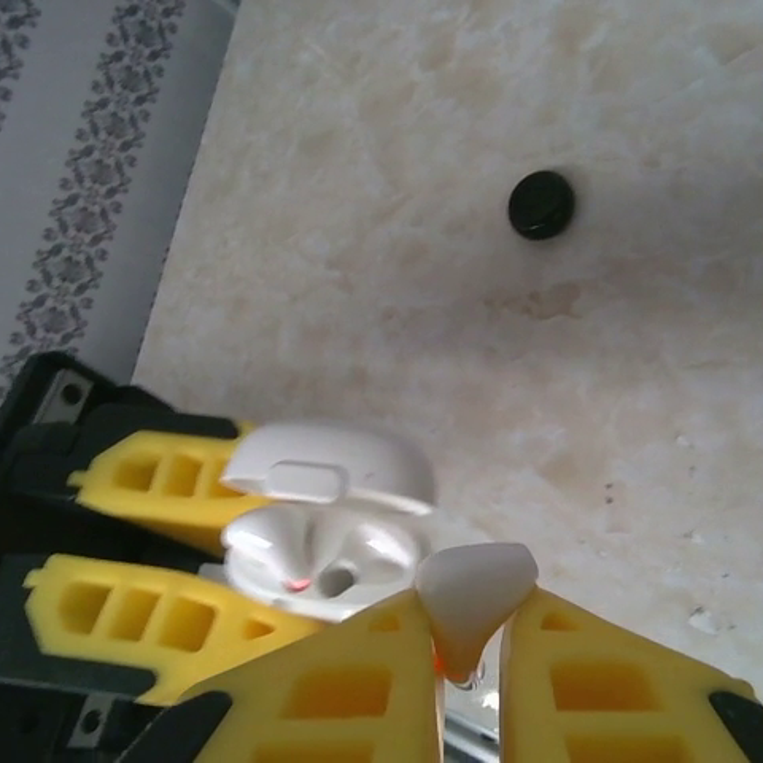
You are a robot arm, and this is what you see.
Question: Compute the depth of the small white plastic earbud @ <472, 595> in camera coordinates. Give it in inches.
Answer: Around 3.1 in.

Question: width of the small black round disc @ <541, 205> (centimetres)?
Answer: 4.7 cm

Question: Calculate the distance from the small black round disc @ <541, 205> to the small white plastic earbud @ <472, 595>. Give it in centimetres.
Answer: approx 38.2 cm

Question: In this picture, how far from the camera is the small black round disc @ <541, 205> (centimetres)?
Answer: Looks like 42.6 cm.

